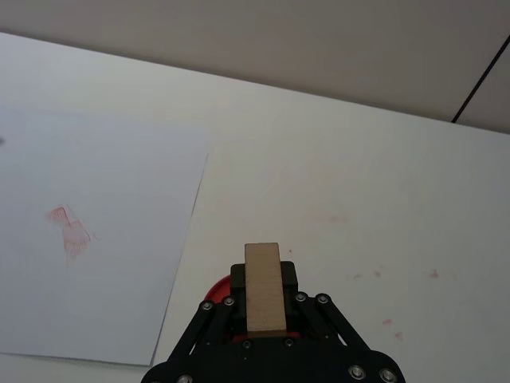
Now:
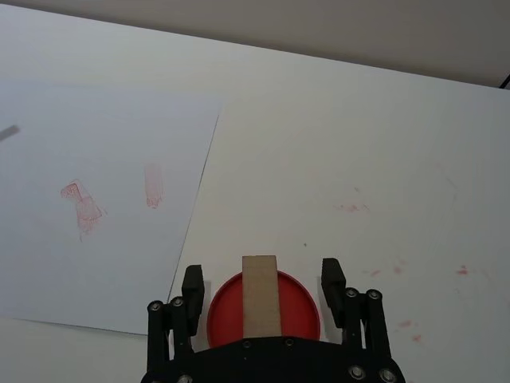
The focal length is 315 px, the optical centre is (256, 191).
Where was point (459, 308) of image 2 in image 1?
[434, 306]
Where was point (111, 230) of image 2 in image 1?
[100, 252]
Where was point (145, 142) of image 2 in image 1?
[132, 168]
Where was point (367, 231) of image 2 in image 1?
[346, 242]
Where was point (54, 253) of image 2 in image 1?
[40, 276]
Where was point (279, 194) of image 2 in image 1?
[262, 212]
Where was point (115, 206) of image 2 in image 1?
[103, 228]
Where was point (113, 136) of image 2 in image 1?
[100, 163]
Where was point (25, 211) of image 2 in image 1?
[9, 237]
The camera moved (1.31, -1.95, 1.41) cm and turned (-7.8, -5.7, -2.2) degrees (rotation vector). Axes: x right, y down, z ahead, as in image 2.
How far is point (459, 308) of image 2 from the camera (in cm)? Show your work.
In image 1: (434, 306)
Lens distortion: small
With the camera's turn undone = (434, 306) rotated by (7.8, 5.7, 2.2) degrees = (465, 272)
Shift in y = 272 - 308 = -36 px
Pixels from centre = 272 - 191 = 81 px
Depth = (focal length * move down - pixels from centre * move ahead) / shift = (315 * (-1.95) - 81 * 1.41) / (-36) = (-614.25 - 114.21) / (-36) = -728.46 / (-36) = 20.2 cm
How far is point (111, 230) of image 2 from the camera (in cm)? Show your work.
In image 1: (100, 252)
Lens distortion: small
With the camera's turn undone = (100, 252) rotated by (7.8, 5.7, 2.2) degrees = (138, 202)
Shift in y = 202 - 230 = -28 px
Pixels from centre = 202 - 191 = 11 px
Depth = (focal length * move down - pixels from centre * move ahead) / shift = (315 * (-1.95) - 11 * 1.41) / (-28) = (-614.25 - 15.51) / (-28) = -629.76 / (-28) = 22.5 cm
